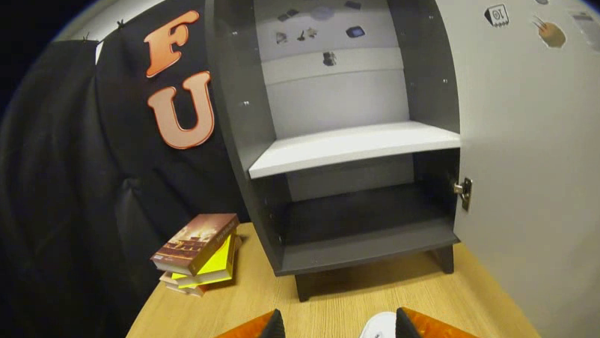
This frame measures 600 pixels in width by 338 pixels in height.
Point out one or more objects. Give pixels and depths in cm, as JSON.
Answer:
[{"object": "shoe cabinet", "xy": [341, 121], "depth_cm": 54.9}]

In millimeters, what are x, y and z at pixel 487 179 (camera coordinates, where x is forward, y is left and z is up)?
(260, -248, -4)

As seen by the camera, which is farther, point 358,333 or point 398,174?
point 398,174

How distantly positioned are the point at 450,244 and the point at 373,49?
507 millimetres

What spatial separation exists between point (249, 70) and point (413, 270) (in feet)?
1.885

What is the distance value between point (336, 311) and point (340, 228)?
0.196 metres

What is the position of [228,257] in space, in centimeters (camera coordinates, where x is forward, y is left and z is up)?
(56.1, 18.8, -24.3)

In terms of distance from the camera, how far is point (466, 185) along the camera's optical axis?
1.037 ft

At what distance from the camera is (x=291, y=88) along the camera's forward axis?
1.741ft

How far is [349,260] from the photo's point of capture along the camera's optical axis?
0.375 metres

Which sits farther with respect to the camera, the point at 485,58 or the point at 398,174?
the point at 398,174

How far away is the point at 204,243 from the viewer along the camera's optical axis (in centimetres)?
56.1

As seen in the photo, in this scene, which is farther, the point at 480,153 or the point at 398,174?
the point at 398,174

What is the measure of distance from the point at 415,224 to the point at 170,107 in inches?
30.39

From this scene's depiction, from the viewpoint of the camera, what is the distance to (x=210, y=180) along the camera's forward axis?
761 mm

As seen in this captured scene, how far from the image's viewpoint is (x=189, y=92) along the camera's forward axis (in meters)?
0.668

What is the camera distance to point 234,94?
32.7 centimetres

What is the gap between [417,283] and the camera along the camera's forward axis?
406 millimetres
